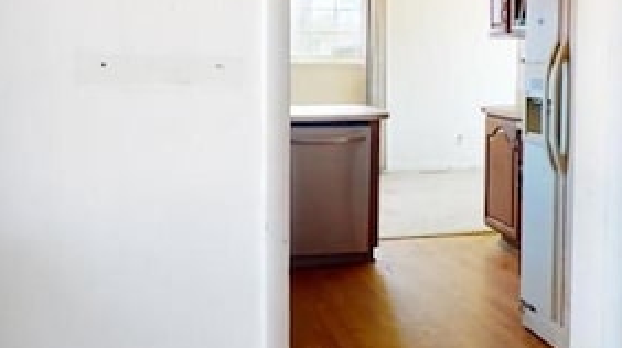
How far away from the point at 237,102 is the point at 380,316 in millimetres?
2117

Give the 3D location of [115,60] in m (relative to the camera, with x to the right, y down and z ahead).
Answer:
(-0.38, -0.22, 1.37)

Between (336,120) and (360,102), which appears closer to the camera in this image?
(336,120)

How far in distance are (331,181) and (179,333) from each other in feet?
8.31

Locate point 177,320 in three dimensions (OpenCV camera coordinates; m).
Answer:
(-0.27, 0.29, 1.49)

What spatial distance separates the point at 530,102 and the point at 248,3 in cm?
197

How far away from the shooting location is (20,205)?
1392 mm

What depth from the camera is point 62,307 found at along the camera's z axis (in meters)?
1.44

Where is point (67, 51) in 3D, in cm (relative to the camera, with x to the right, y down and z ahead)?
(-47, -24, 136)

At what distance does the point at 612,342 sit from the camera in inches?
66.3

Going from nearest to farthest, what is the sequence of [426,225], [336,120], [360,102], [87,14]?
[87,14] < [336,120] < [426,225] < [360,102]

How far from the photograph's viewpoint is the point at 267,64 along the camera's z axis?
1411mm

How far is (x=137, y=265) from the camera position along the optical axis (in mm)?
1453

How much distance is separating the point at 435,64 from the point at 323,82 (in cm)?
119

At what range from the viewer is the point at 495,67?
23.6 feet

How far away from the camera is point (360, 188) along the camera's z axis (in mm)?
4026

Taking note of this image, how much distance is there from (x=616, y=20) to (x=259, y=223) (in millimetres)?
924

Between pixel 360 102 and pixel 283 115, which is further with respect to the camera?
pixel 360 102

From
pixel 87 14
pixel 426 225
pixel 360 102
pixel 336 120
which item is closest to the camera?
pixel 87 14

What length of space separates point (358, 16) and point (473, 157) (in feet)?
6.34

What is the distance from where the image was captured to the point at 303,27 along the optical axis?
6771mm

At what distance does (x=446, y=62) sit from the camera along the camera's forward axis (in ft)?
23.3
